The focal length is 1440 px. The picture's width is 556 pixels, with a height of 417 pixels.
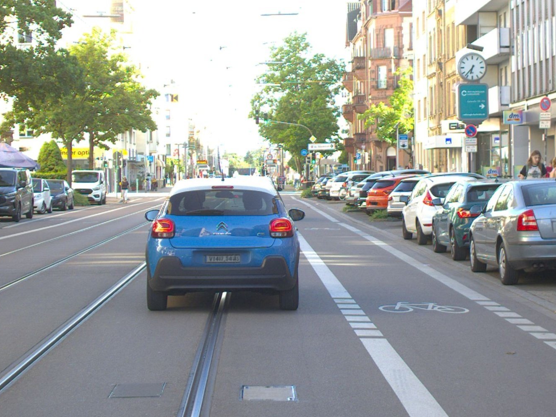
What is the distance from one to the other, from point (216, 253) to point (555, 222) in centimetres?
577

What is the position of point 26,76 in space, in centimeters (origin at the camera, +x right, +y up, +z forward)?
(-830, 434, 4739)

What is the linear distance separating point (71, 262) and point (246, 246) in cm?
1102

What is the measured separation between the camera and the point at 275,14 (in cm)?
6204

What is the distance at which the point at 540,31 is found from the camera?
63.9m

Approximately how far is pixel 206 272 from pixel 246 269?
415 millimetres

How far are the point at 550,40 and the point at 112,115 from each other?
26.8 metres

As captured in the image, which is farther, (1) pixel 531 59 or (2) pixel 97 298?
(1) pixel 531 59

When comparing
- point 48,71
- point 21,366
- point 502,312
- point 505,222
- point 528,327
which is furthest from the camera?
point 48,71

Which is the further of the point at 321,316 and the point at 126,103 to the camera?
the point at 126,103

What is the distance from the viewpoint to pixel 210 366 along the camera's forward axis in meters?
11.7

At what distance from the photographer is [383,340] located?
13567 millimetres

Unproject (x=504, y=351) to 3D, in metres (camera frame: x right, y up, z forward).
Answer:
(2.01, -1.27, 12.81)

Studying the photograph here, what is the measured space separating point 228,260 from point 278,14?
47.7 metres

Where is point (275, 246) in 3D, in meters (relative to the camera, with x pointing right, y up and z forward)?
(-0.03, -0.40, 15.21)

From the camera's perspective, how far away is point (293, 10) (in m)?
62.1

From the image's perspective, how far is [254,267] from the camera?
1510 cm

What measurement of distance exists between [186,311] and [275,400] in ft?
20.3

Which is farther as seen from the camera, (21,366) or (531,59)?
(531,59)

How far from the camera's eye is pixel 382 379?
10.9 m

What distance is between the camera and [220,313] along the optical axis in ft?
51.9

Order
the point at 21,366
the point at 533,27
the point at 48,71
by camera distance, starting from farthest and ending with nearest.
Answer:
the point at 533,27, the point at 48,71, the point at 21,366

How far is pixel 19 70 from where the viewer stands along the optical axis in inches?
1875
